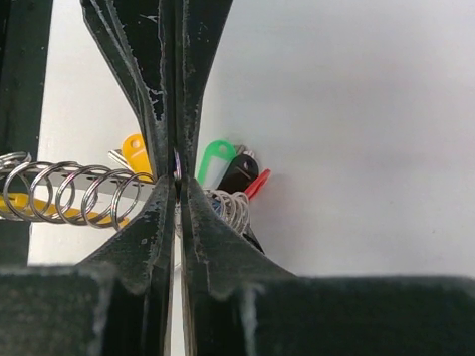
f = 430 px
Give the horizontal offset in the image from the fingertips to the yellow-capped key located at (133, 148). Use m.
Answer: left by 0.029
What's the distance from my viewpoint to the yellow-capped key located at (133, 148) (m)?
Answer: 0.277
